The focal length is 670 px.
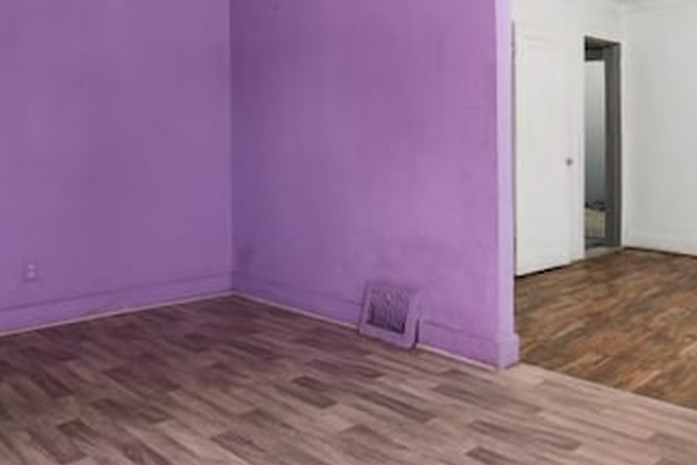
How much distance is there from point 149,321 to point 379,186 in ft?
5.91

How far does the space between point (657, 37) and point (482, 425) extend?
552 cm

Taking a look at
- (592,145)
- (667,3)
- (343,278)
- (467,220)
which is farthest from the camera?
(592,145)

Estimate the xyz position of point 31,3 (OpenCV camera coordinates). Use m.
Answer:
(-2.06, -1.49, 4.18)

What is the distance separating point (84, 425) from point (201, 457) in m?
0.63

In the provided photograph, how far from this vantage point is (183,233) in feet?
16.8

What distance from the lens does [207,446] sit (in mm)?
2812

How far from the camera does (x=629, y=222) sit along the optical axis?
741 centimetres

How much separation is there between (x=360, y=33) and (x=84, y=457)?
280cm

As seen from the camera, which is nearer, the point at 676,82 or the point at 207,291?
the point at 207,291

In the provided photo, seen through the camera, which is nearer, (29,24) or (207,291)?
(29,24)

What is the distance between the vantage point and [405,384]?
3.48 m

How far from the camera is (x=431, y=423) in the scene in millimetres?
3027

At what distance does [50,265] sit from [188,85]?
162 centimetres

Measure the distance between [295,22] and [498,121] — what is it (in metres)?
1.79

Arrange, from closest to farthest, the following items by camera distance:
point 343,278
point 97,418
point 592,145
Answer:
point 97,418 < point 343,278 < point 592,145

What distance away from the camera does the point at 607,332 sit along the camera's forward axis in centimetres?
435

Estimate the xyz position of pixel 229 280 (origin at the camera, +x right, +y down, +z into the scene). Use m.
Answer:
(-0.95, 0.36, 5.42)

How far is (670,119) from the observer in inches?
275

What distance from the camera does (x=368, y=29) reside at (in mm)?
4115

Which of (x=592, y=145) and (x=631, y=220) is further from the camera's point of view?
(x=592, y=145)

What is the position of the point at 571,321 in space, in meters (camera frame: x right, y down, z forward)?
(1.48, 0.57, 4.61)

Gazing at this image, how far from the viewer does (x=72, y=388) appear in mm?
3424
